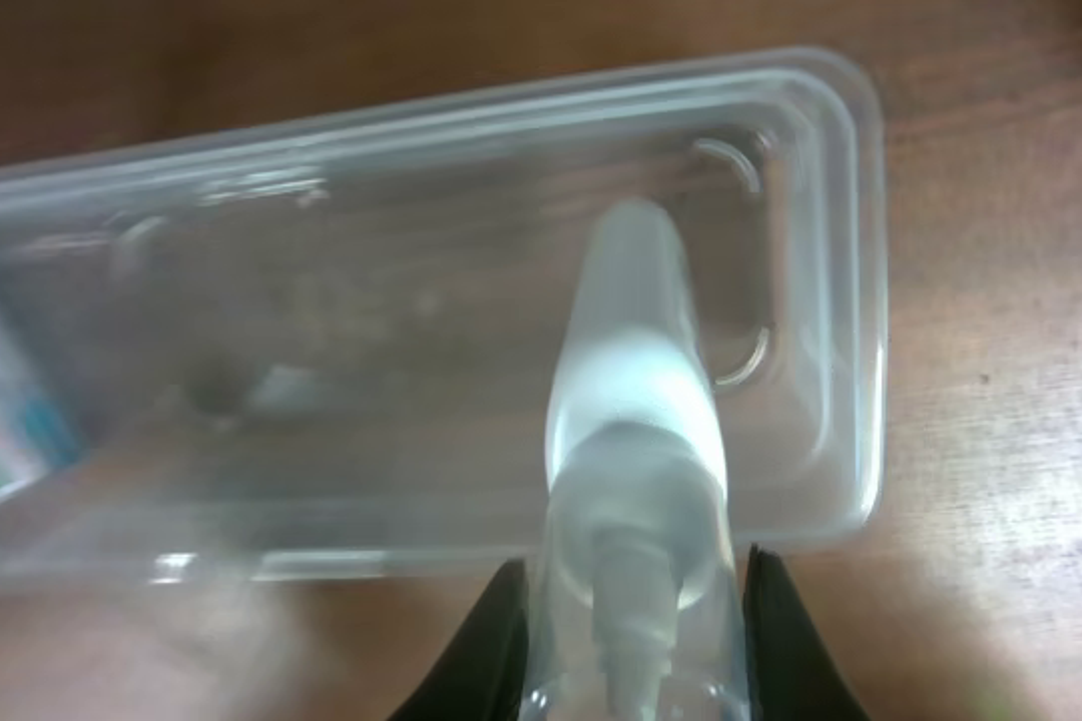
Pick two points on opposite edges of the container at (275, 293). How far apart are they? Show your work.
Real size: about 41.5 cm
Opposite edges: (4, 351), (884, 292)
Size in pixels = sqrt((884 - 4)^2 + (351 - 292)^2) = 882 px
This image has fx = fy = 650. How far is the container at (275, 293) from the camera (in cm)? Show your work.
Distance = focal length * real size / size in pixels = 650 * 41.5 / 882 = 30.6 cm
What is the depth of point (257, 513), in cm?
33.2
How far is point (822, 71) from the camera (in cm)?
24.2
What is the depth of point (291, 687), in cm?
36.4
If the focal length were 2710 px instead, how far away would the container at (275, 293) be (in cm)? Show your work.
Distance = focal length * real size / size in pixels = 2710 * 41.5 / 882 = 127.5 cm
